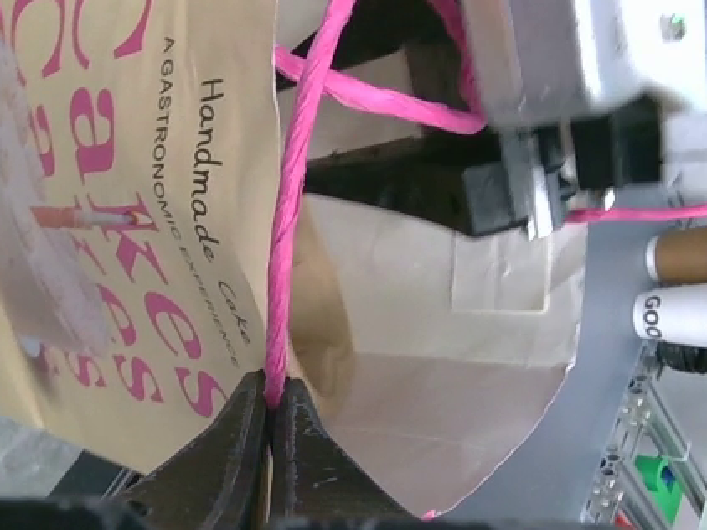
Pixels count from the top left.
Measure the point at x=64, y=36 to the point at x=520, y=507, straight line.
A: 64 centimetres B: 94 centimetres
A
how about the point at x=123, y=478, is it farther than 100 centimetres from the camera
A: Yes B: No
B
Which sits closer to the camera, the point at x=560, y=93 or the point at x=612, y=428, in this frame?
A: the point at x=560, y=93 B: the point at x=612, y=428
A
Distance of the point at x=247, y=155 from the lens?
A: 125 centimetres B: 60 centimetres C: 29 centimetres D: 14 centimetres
D
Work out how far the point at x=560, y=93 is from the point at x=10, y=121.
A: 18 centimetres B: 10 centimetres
A
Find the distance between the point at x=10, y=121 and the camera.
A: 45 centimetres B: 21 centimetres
B
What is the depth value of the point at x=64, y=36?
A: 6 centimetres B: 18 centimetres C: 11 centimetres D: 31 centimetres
B
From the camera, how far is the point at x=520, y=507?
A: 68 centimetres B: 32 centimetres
A
